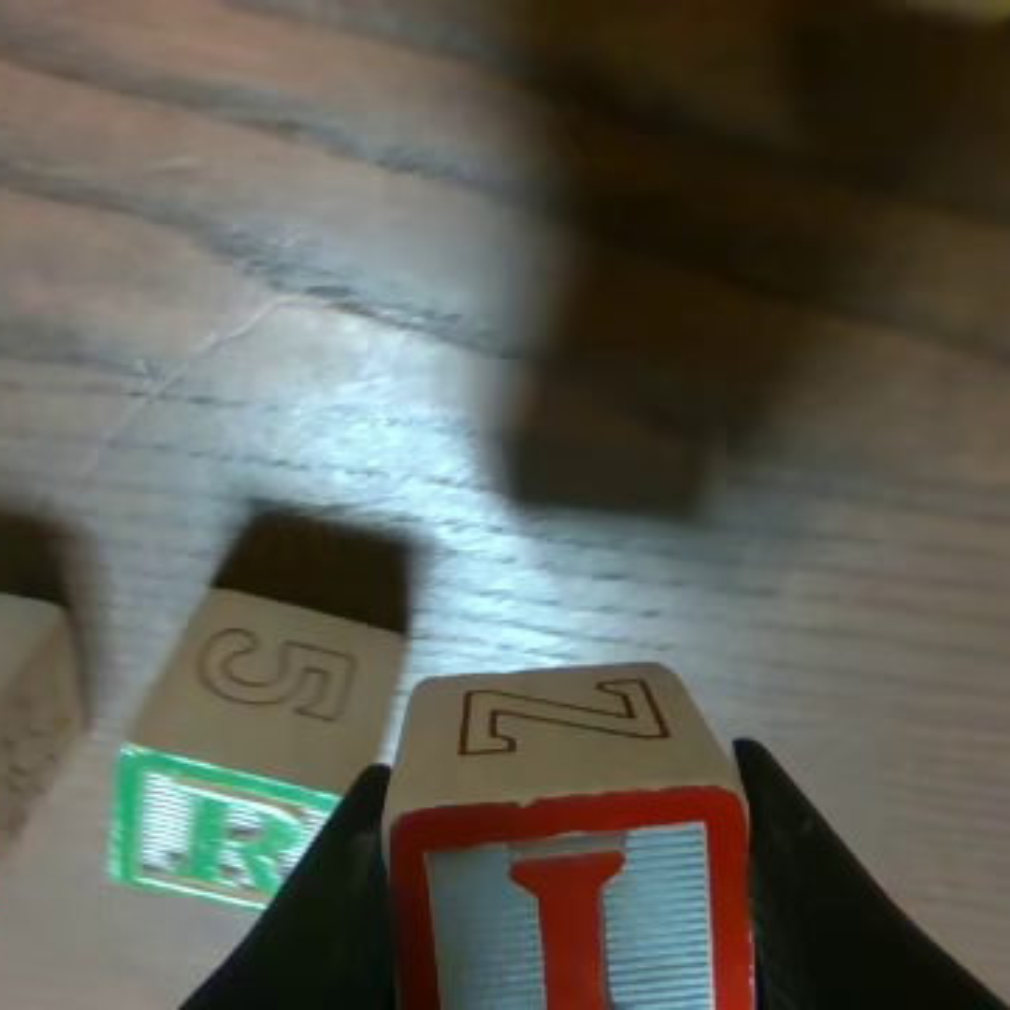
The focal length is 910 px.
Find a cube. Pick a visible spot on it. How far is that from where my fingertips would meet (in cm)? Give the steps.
Where the fingertips would meet: at (536, 834), depth: about 9.5 cm
Cube: at (562, 800), depth: about 7.7 cm
Ahead = object depth - fingertip depth = 7.7 - 9.5 = -1.8 cm
Right of the fingertips: about 0.2 cm
Down from the fingertips: about -0.9 cm
Distance = sqrt(ahead^2 + right^2 + down^2) = sqrt((-1.8)^2 + 0.2^2 + (-0.9)^2) = 2.0 cm
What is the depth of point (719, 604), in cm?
12.7
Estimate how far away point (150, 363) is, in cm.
11.2
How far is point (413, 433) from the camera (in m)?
0.12
